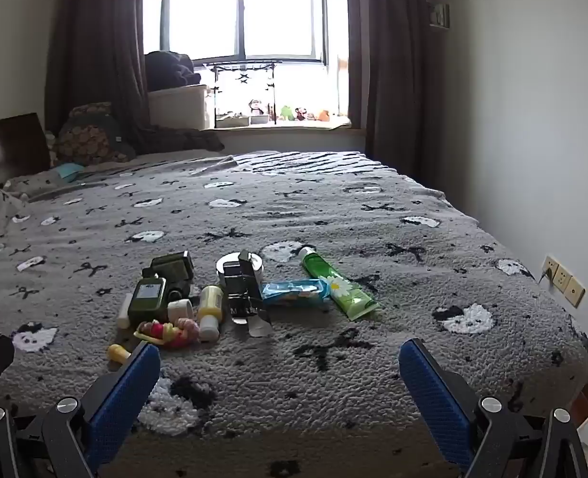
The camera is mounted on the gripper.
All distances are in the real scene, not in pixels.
Question: Please give distance of the point at <403, 88> from the point at <171, 176>. Tell me briefly.
Answer: About 1432 mm apart.

Question: Please give distance of the point at <258, 146> from the point at <242, 327>. Tell me briefly.
Answer: About 1605 mm apart.

Question: Please give distance of the point at <227, 199> from the point at <458, 200>. Tell me briefly.
Answer: About 1432 mm apart.

Question: Compare the depth of the point at <171, 176> and the point at <227, 199>; which is closer to the camera? Tell me briefly.
Answer: The closer one is the point at <227, 199>.

Question: What's the camera's distance to the point at <403, 88>? Tell me briefly.
Answer: Its depth is about 1560 mm.

Question: Give me the depth of the point at <458, 200>. Tell me briefly.
Answer: The depth is 1578 mm.

